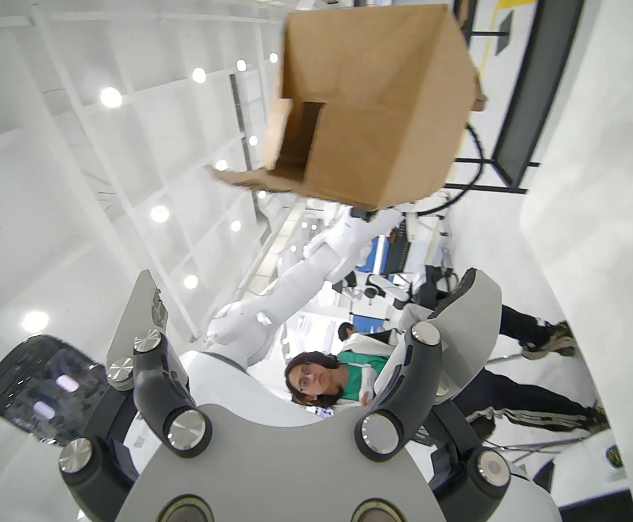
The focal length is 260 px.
Give the depth of the point at [63, 77] relative to the camera. Tell me briefly.
2.36 meters from the camera.
In terms of distance from the camera, does the point at [21, 179] exceed the point at [119, 199]? Write 1 for yes and 0 for no.
0
Length of the straight line joining the point at [91, 57] and the point at [63, 77]? Tell me briefly.
Around 0.44 meters, point to point.
